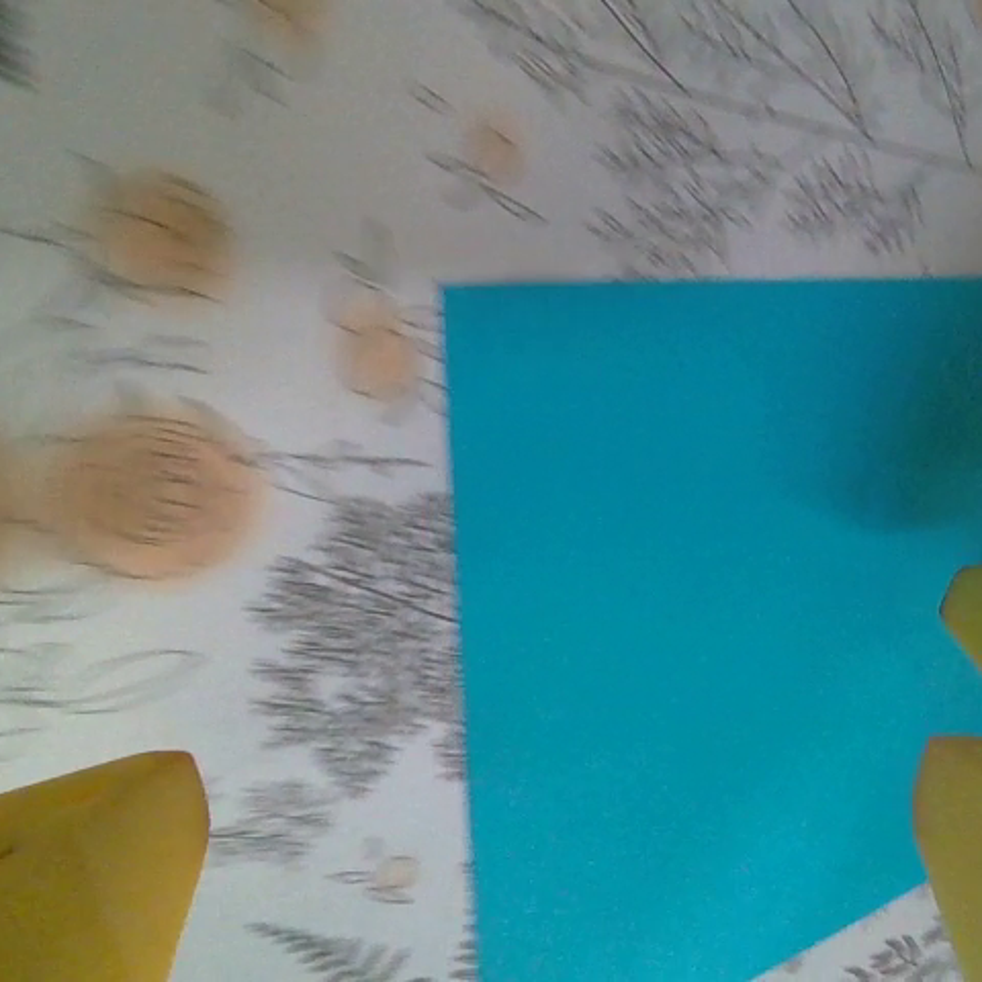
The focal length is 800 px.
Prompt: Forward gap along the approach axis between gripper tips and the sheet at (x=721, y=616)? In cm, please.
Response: 9.1 centimetres.

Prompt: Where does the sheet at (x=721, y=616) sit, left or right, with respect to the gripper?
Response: Right.

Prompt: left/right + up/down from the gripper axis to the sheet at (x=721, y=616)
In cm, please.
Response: Right: 4.1 centimetres and down: 3.9 centimetres.

